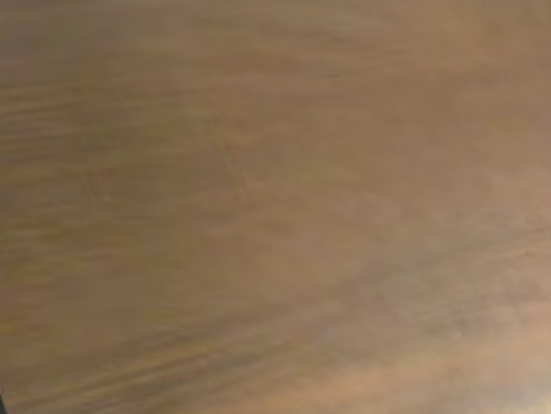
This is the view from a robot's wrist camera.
Camera distance of the point at (x=54, y=357) in cm? 37.6
Camera distance of the point at (x=504, y=391) in cm? 38.9
Camera distance of the point at (x=30, y=249) in cm? 38.9
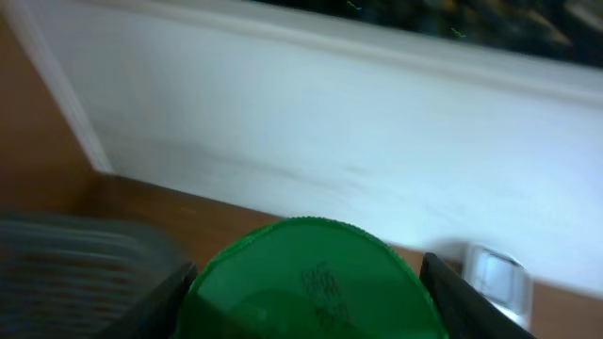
Camera distance of the point at (x=193, y=34) in cm? 42.9
Camera distance of the point at (x=196, y=82) in cm? 48.0
Camera distance of the point at (x=532, y=83) in cm? 38.0
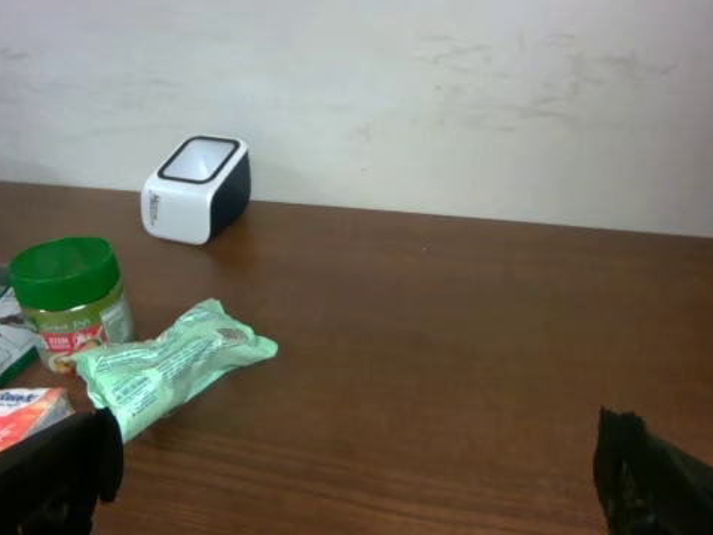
Camera distance of the point at (x=687, y=97) in cm? 52.7
Camera distance of the point at (x=222, y=242) in cm? 54.1
Camera distance of the point at (x=496, y=510) in cm? 26.7
